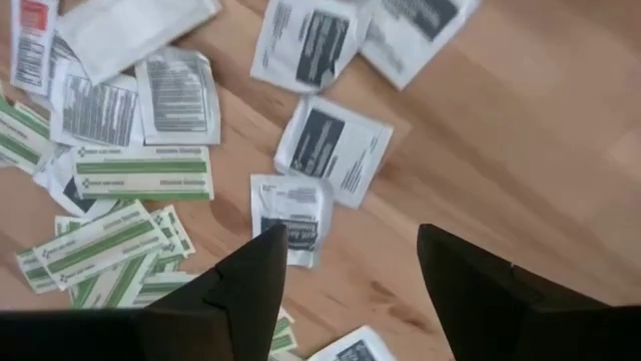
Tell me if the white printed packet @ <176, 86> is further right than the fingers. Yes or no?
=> no
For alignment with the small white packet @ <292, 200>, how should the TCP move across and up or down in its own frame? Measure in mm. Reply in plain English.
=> The in-plane displacement from the gripper axis to the small white packet @ <292, 200> amounts to 31 millimeters to the left and 23 millimeters down.
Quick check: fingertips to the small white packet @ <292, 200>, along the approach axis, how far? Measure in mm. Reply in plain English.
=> About 82 millimeters along the axis.
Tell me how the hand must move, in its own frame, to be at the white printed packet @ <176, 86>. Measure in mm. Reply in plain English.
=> It's 97 millimeters to the left, 41 millimeters up and 99 millimeters forward.
